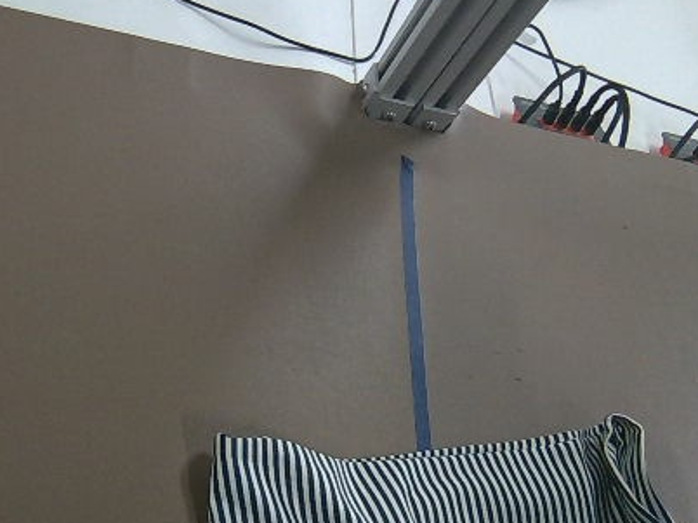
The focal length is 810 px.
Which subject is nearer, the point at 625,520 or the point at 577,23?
the point at 625,520

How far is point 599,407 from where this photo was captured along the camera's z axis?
1.829ft

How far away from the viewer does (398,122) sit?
0.598 metres

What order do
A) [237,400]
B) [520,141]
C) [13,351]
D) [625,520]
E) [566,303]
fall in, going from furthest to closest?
[520,141], [566,303], [625,520], [237,400], [13,351]

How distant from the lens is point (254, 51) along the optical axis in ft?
2.383

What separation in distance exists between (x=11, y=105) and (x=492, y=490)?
377 millimetres

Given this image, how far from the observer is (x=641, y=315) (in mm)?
609

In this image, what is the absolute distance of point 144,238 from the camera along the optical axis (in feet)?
1.586

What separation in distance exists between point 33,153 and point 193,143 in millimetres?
102

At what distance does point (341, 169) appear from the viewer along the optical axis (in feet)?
1.853

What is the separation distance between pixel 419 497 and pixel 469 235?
0.197 meters

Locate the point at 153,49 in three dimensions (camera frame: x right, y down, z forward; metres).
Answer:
(-0.133, -0.144, 0.550)

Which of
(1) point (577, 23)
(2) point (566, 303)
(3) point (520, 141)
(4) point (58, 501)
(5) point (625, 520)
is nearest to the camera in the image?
(4) point (58, 501)

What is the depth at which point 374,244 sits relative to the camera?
54.7 centimetres

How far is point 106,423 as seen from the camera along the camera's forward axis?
42.3 cm

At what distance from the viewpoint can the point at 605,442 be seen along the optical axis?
1.731 feet

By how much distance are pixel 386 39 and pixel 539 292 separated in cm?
33.2

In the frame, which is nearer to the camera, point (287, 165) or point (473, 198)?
point (287, 165)

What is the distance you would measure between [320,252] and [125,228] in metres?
0.126

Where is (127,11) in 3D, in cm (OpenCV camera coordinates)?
(-18.9, -21.3, 69.2)

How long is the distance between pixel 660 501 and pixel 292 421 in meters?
0.257

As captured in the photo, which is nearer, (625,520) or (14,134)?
(14,134)

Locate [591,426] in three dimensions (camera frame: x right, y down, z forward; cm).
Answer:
(16.1, 11.0, 54.8)
